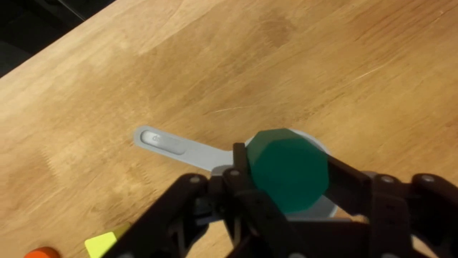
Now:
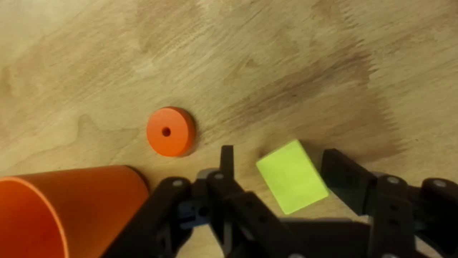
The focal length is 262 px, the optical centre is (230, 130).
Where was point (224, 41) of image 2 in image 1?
[75, 196]
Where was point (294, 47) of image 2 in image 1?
[119, 196]
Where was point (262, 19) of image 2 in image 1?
[98, 181]
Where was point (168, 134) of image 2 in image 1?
out of view
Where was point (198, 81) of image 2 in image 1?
[59, 226]
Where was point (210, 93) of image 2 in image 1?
[68, 233]
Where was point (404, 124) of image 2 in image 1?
hidden
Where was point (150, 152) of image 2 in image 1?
out of view
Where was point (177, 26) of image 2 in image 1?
[41, 189]
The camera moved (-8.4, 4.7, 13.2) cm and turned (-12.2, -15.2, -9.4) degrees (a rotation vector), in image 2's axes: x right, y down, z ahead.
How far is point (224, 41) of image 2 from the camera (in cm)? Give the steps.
Same point in image 1: (75, 196)
Lens distortion: small
With the camera's turn undone = (75, 196) rotated by (12.2, 15.2, 9.4) degrees = (157, 117)
Disparity in y = 117 - 41 = 76 px
Pixels from centre = 117 - 130 = -13 px
Depth = (focal length * move down - pixels from centre * move ahead) / disparity = (262 * 4.7 - (-13) * 13.2) / 76 = (1231.4 - (-171.6)) / 76 = 1403 / 76 = 18.5 cm
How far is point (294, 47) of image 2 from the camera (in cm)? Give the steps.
Same point in image 1: (119, 196)
Lens distortion: small
With the camera's turn undone = (119, 196) rotated by (12.2, 15.2, 9.4) degrees = (192, 124)
Disparity in x = 192 - 294 = -102 px
Pixels from centre = 192 - 230 = -38 px
Depth = (focal length * move right - pixels from centre * move ahead) / disparity = (262 * (-8.4) - (-38) * 13.2) / (-102) = (-2200.8 - (-501.6)) / (-102) = -1699.2 / (-102) = 16.7 cm
